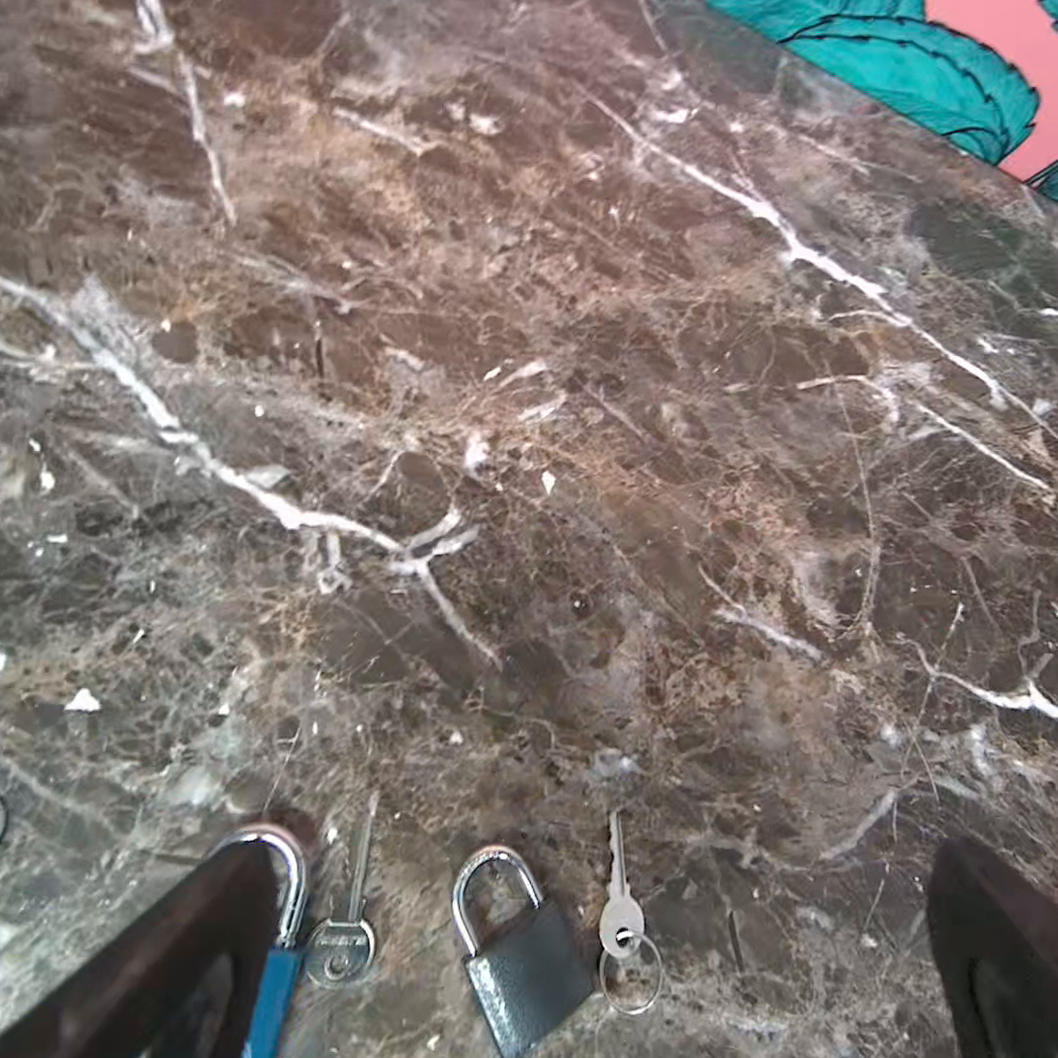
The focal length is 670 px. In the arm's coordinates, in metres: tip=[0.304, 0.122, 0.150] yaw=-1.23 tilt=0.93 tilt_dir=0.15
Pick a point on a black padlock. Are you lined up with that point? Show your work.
Black padlock: at (528, 971)
Going straight down, the gripper lands at: (482, 853)
Gap right in the image: about 0.014 m
Gap up in the image: about -0.028 m
Image right, in the arm's axes = (cos(yaw), sin(yaw)) = (cos(-1.23), sin(-1.23)) = (0.334, -0.942)
Image up, in the arm's axes = (-sin(yaw), cos(yaw)) = (0.942, 0.334)
Move = gap right * image right + gap up * image up = 0.014 * (0.334, -0.942) + (-0.028) * (0.942, 0.334) = (-0.022, -0.023) m
Goal = tip + move = (0.304, 0.122) + (-0.022, -0.023) = (0.282, 0.099) m
Distance to move = sqrt((-0.022)^2 + (-0.023)^2) = 0.032 m
Lined up (within 0.02 m)? 0.032 >= 0.02, so no
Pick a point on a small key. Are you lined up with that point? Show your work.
Small key: at (343, 941)
Going straight down, the gripper lands at: (482, 853)
Gap right in the image: about -0.039 m
Gap up in the image: about -0.021 m
Image right, in the arm's axes = (cos(yaw), sin(yaw)) = (cos(-1.23), sin(-1.23)) = (0.334, -0.942)
Image up, in the arm's axes = (-sin(yaw), cos(yaw)) = (0.942, 0.334)
Move = gap right * image right + gap up * image up = -0.039 * (0.334, -0.942) + (-0.021) * (0.942, 0.334) = (-0.033, 0.030) m
Goal = tip + move = (0.304, 0.122) + (-0.033, 0.030) = (0.271, 0.152) m
Distance to move = sqrt((-0.033)^2 + 0.030^2) = 0.045 m
Lined up (within 0.02 m)? 0.045 >= 0.02, so no
